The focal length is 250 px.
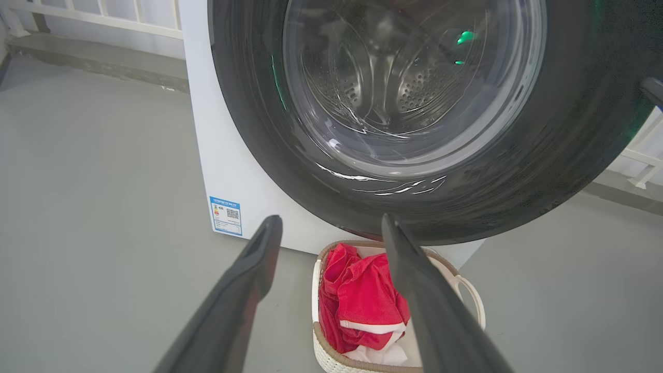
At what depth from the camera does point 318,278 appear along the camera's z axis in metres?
0.448

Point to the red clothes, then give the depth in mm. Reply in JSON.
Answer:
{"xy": [363, 305], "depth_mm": 468}

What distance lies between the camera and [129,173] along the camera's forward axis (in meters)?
0.789

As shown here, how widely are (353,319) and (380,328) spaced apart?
0.169ft

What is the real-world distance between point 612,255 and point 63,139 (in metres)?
2.166

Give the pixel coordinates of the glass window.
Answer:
(466, 129)

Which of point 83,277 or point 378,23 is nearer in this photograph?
point 378,23

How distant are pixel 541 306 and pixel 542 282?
0.352ft

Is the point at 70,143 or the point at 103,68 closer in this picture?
the point at 70,143

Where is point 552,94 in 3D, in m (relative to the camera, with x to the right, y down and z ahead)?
(0.283, -0.139, 0.315)

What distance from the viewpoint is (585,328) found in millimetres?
679

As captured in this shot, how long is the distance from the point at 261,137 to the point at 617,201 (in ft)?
6.496

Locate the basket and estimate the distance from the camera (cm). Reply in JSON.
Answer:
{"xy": [326, 360], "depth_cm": 40.5}

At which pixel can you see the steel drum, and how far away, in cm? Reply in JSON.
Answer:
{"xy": [419, 90], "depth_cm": 40.9}

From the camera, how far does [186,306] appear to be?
527 millimetres

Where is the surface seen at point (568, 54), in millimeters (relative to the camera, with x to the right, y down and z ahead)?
(284, -179, 289)

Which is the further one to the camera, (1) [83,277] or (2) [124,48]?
(2) [124,48]

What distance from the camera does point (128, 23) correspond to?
4.106 ft

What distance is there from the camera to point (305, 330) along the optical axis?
21.11 inches

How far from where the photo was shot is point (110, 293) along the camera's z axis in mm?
514

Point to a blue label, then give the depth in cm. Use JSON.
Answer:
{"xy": [226, 215], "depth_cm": 61.2}

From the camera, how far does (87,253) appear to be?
0.567m
